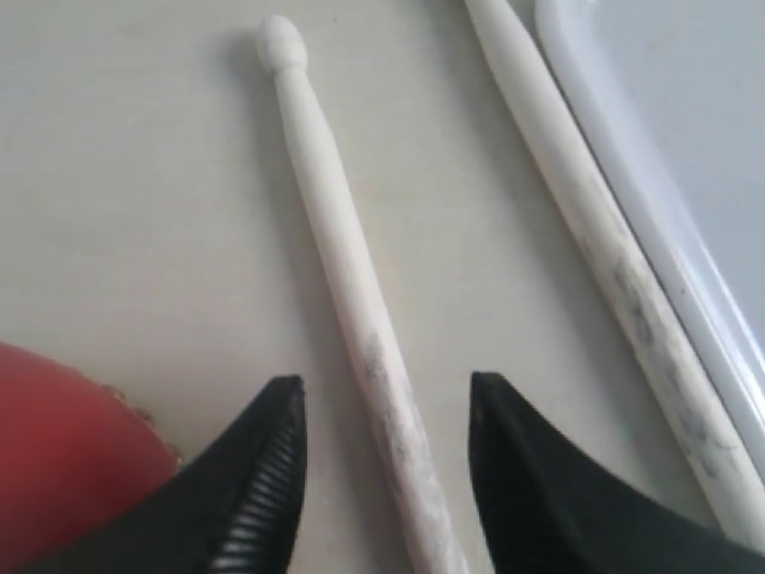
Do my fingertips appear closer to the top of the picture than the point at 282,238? no
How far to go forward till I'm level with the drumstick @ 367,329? approx. 4.1 centimeters
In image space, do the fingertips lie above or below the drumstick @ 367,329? below
